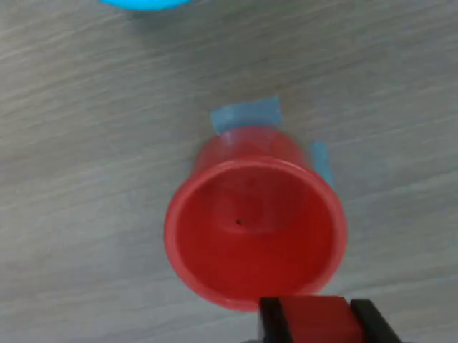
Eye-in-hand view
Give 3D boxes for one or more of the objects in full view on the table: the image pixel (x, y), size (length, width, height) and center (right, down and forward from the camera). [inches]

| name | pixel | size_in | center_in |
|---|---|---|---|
| red cup | [251, 221] | [3.7, 3.5, 2.9] | [0.5, 0.8, 10.3] |

